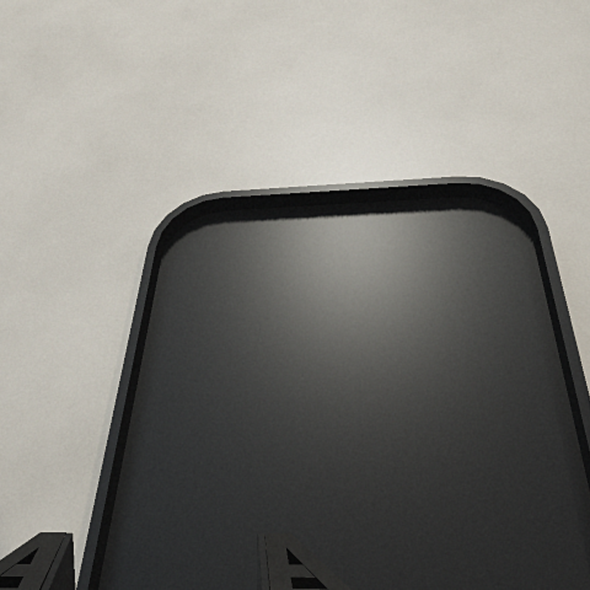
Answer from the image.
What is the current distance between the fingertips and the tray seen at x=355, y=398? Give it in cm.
approx. 10.4 centimeters
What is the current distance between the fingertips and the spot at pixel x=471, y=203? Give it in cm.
approx. 17.6 centimeters
